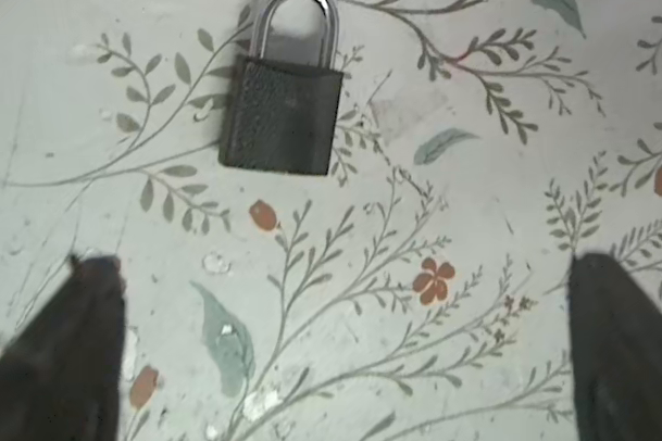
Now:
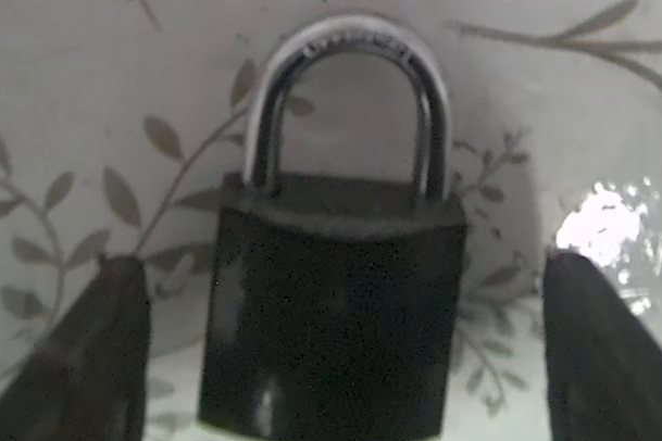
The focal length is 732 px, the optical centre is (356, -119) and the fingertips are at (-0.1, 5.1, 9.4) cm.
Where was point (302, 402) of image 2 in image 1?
[273, 148]
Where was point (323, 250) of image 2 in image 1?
[287, 77]
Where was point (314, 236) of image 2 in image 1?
[284, 70]
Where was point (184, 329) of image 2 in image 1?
[205, 138]
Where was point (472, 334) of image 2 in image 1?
[335, 143]
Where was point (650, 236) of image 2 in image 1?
[409, 98]
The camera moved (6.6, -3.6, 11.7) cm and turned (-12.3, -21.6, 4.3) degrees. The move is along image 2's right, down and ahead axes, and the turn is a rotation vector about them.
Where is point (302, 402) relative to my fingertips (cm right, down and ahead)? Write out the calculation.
In image 1: (273, 148)
Lens distortion: small
Without the rotation = (273, 148) rotated by (12.3, 21.6, -4.3) degrees = (566, -20)
Parallax in y = -20 - 402 = -422 px
Pixels from centre = -20 - (-119) = 99 px
Depth = (focal length · move down - pixels from centre · move ahead) / parallax = (732 · (-3.6) - 99 · 11.7) / (-422) = (-2635.2 - 1158.3) / (-422) = -3793.5 / (-422) = 9.0 cm
Right of the camera ≈ -0.6 cm
Down from the camera ≈ 6.0 cm
From the fingertips = (right, down, depth) - fingertips = (-0.6, 6.0, 9.0) - (-0.1, 5.1, 9.4) = (-0.5, 0.9, -0.4) cm
Between the fingers? yes
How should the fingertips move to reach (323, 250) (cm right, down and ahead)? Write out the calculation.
In image 1: (287, 77)
Lens distortion: small
Without the rotation = (287, 77) rotated by (12.3, 21.6, -4.3) degrees = (577, -88)
Parallax in y = -88 - 250 = -338 px
Pixels from centre = -88 - (-119) = 31 px
Depth = (focal length · move down - pixels from centre · move ahead) / parallax = (732 · (-3.6) - 31 · 11.7) / (-338) = (-2635.2 - 362.7) / (-338) = -2997.9 / (-338) = 8.9 cm
Right of the camera ≈ -0.4 cm
Down from the camera ≈ 4.2 cm
From the fingertips = (right, down, depth) - fingertips = (-0.4, 4.2, 8.9) - (-0.1, 5.1, 9.4) = (-0.3, -0.9, -0.5) cm
Between the fingers? maybe
